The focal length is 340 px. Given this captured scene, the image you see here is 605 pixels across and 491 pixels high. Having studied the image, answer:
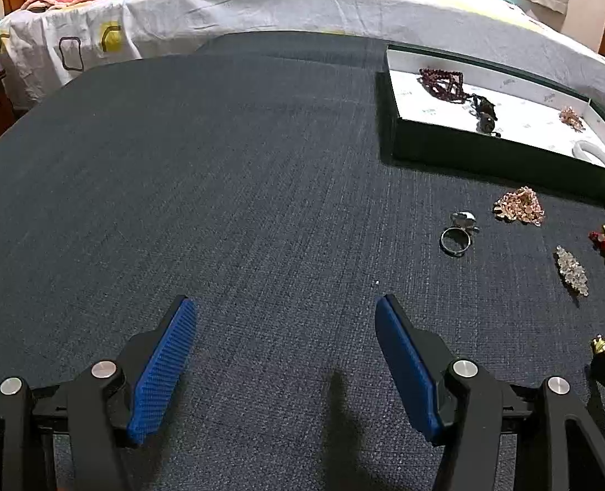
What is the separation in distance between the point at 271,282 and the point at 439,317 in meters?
0.09

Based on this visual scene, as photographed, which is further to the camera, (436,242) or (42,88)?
(42,88)

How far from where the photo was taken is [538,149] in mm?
213

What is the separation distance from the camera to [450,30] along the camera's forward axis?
494 mm

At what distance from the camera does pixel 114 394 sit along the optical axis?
0.07 m

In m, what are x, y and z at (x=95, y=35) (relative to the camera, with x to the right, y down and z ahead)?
(-0.519, -0.517, 0.619)

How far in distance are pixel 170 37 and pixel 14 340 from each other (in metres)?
0.70

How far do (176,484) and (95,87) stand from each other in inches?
17.85

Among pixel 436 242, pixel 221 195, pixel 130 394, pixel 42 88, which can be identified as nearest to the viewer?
pixel 130 394

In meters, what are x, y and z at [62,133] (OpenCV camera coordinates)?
(-0.253, -0.113, 0.282)

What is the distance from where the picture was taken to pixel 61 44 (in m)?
0.64

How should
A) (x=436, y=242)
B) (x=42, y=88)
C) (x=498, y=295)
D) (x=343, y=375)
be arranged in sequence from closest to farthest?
(x=343, y=375), (x=498, y=295), (x=436, y=242), (x=42, y=88)

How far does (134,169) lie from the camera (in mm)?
239

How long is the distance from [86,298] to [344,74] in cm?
34.8

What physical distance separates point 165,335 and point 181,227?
120 millimetres

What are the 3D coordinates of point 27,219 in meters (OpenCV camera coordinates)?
(-0.212, -0.015, 0.201)

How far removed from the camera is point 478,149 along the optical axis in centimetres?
22.8

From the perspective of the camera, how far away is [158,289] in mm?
172

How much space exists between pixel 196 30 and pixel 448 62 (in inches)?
20.32

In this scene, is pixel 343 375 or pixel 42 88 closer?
pixel 343 375

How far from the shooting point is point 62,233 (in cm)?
19.4

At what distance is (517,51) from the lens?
0.47m

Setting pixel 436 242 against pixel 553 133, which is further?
pixel 553 133
